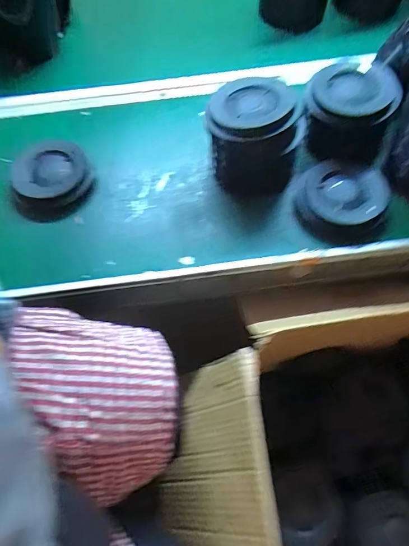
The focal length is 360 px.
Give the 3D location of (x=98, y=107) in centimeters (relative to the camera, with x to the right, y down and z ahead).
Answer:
(-17.6, -27.6, 60.5)

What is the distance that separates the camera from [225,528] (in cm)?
41.6

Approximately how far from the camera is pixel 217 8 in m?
1.10

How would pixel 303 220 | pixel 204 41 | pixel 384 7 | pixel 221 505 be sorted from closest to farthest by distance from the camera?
pixel 221 505 → pixel 303 220 → pixel 384 7 → pixel 204 41

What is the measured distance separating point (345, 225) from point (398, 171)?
0.14 meters

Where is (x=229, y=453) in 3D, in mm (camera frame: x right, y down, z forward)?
(31, 219, 441)

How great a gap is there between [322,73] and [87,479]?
0.58 meters

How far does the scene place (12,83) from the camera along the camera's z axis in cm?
79.4

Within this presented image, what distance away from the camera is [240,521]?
40.3cm

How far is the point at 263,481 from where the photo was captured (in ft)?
1.29

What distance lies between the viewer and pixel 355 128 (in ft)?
1.64

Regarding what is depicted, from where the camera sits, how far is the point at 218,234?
0.50 metres

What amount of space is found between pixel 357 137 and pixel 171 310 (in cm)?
40.4

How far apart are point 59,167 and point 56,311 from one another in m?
0.24

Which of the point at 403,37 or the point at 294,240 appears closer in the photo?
the point at 294,240

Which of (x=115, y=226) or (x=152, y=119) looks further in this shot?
(x=152, y=119)

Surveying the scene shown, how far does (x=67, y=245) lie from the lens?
49.8 cm

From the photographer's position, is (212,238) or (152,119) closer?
(212,238)

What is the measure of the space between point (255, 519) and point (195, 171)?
0.45 m

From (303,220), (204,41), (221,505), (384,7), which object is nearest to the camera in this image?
(221,505)

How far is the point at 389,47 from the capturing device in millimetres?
561

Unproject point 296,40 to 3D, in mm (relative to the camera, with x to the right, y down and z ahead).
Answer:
(191, -482, 751)

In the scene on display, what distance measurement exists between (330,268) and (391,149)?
19.8 centimetres
